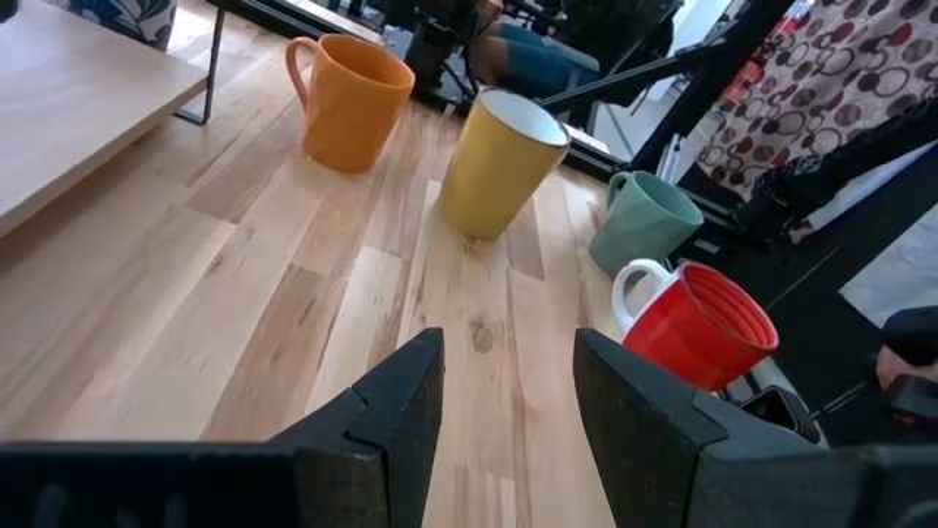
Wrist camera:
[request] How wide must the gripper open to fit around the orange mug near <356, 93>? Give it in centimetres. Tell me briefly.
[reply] The width of the orange mug near <356, 93> is 11.4 cm.
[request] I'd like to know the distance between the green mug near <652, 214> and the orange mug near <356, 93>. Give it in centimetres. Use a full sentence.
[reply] The 3D distance between the green mug near <652, 214> and the orange mug near <356, 93> comes to 30.5 cm.
